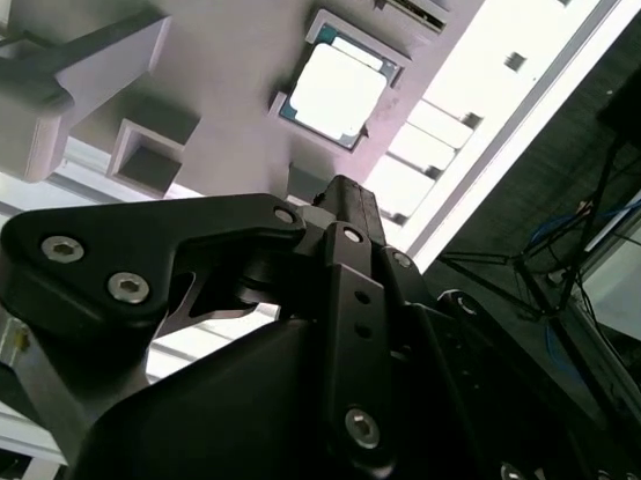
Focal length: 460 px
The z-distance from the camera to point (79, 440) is 6 centimeters.
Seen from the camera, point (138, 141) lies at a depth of 26 centimeters.
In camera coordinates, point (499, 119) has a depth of 28 centimeters.
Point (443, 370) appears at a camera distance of 9 centimeters.
